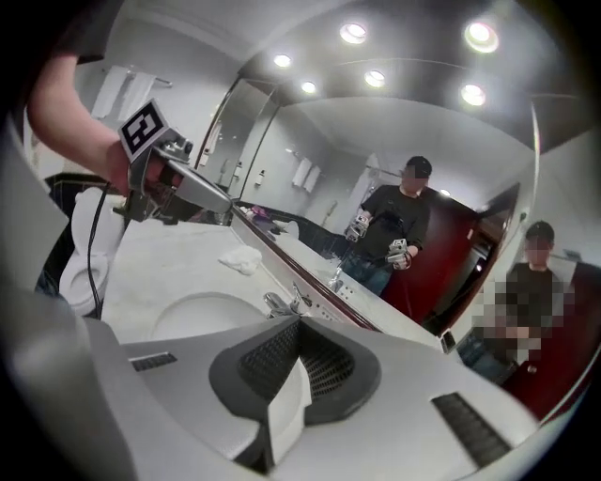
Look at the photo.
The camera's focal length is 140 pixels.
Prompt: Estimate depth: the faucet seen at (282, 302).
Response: Somewhere near 49.0 centimeters.

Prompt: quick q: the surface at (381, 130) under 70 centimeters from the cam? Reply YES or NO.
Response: NO

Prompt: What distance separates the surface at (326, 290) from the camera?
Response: The camera is 45.6 centimeters from the surface at (326, 290).

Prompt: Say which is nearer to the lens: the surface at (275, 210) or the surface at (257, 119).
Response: The surface at (257, 119), I think.

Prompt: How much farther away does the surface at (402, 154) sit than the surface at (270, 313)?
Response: Approximately 95.8 centimeters.

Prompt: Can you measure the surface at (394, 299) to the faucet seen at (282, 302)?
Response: They're about 144.8 centimeters apart.

